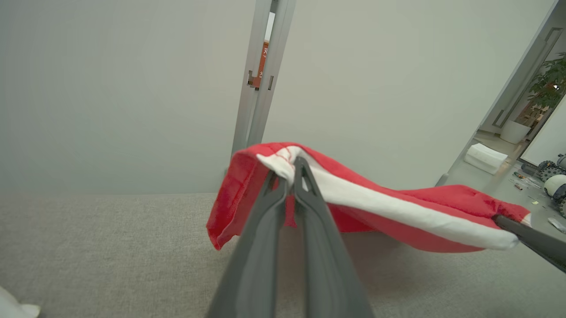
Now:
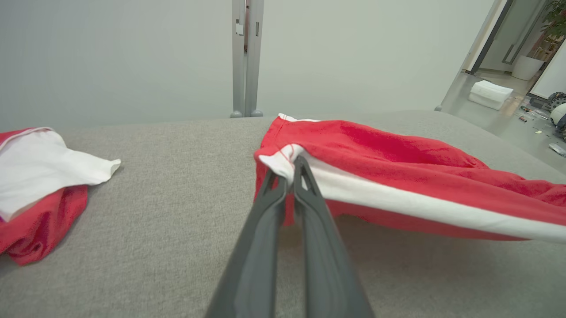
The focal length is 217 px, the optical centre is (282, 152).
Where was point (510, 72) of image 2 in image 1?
[499, 135]
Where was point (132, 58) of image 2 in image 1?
[119, 97]
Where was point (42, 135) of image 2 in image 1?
out of view
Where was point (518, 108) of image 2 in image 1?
[511, 174]
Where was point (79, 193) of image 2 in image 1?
out of view
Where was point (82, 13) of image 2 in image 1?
[67, 40]
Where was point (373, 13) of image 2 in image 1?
[394, 79]
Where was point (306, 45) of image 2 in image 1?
[320, 104]
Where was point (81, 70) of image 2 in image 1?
[53, 103]
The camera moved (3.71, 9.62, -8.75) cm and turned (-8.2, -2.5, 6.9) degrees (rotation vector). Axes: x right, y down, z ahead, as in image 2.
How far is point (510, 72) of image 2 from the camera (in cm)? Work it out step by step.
Same point in image 1: (499, 135)
Lens distortion: too large to triangulate
Depth by eye ≈ 397.8 cm
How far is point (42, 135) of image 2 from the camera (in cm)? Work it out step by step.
Same point in image 1: out of view, so can't triangulate
Depth by eye ≈ 23.5 cm
